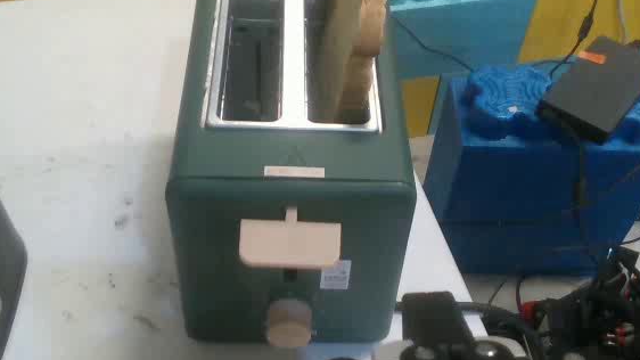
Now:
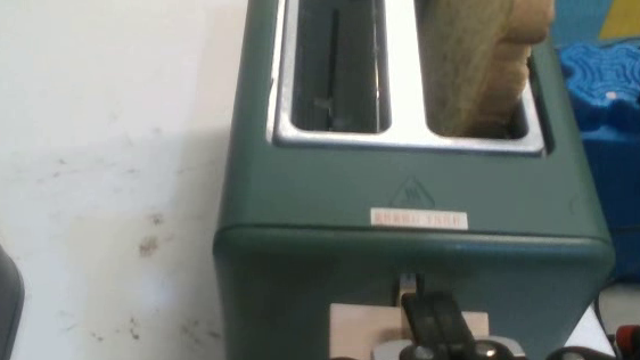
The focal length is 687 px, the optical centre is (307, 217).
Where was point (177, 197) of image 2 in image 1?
[144, 185]
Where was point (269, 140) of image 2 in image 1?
[202, 126]
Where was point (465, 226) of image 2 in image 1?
[322, 175]
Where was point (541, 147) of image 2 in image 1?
[379, 127]
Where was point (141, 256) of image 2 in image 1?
[116, 229]
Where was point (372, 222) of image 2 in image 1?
[265, 174]
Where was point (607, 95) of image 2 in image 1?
[510, 109]
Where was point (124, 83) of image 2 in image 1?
[101, 98]
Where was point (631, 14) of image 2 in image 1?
[544, 40]
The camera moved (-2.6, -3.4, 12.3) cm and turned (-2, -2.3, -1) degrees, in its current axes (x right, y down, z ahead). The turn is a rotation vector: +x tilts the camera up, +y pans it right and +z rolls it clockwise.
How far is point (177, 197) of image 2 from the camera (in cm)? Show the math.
Same point in image 1: (144, 185)
Lens distortion: small
Corrected for the turn = (144, 185) rotated by (2, 2.3, 1) degrees = (173, 159)
Disparity in y = 159 − 197 = -38 px
Pixels from centre = 159 − 217 = -58 px
Depth = (focal length × move down − pixels from centre × move ahead) / disparity = (687 × (-3.4) − (-58) × 12.3) / (-38) = (-2335.8 − (-713.4)) / (-38) = -1622.4 / (-38) = 42.7 cm
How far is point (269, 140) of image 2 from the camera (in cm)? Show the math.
Same point in image 1: (202, 126)
Lens distortion: small
Corrected for the turn = (202, 126) rotated by (2, 2.3, 1) degrees = (231, 100)
Disparity in y = 100 − 140 = -40 px
Pixels from centre = 100 − 217 = -117 px
Depth = (focal length × move down − pixels from centre × move ahead) / disparity = (687 × (-3.4) − (-117) × 12.3) / (-40) = (-2335.8 − (-1439.1)) / (-40) = -896.7 / (-40) = 22.4 cm
